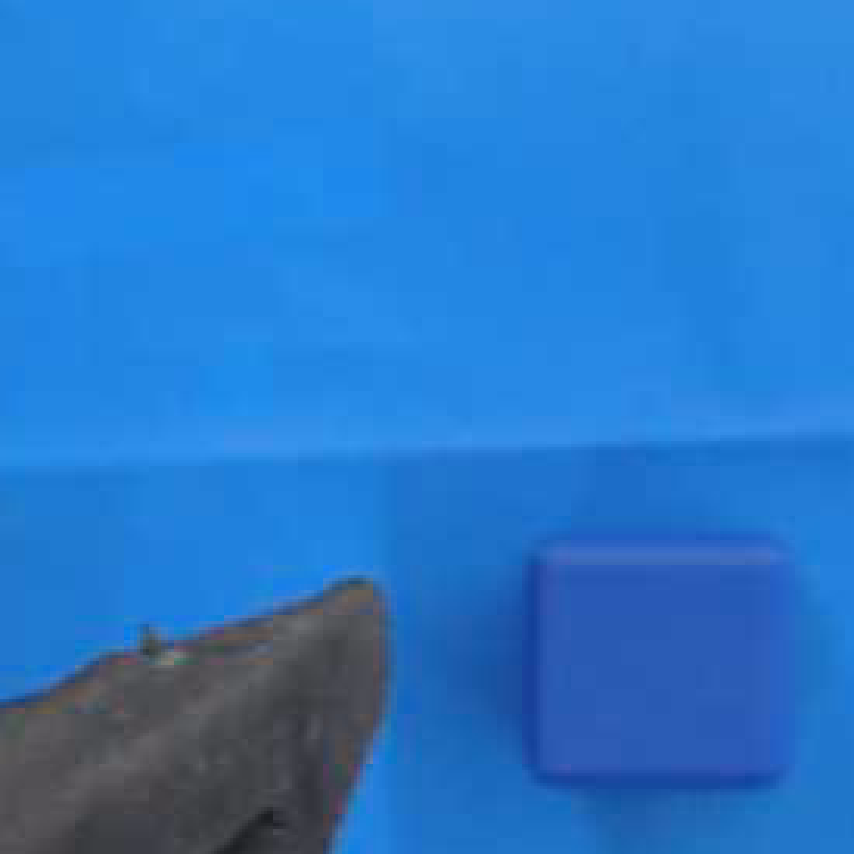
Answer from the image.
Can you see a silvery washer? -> no
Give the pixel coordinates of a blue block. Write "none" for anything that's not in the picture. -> (663, 663)
